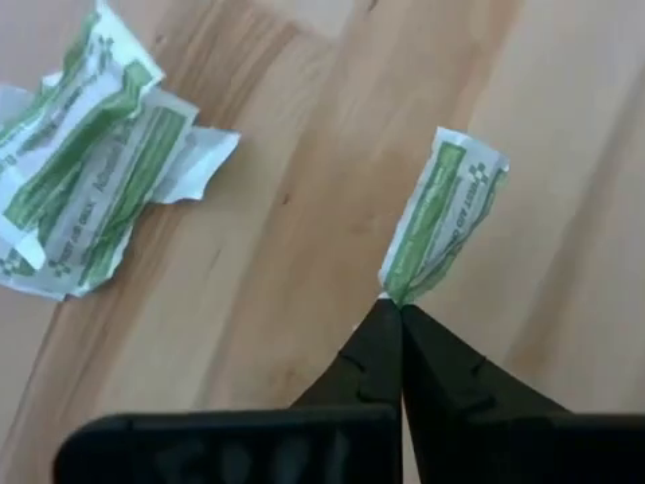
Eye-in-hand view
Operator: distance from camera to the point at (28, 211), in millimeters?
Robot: ~112 mm
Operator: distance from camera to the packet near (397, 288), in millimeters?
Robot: ~104 mm
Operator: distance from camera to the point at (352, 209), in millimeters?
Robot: ~125 mm
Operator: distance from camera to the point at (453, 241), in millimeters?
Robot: ~104 mm
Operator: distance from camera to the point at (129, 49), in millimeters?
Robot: ~106 mm
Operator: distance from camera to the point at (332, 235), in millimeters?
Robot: ~125 mm
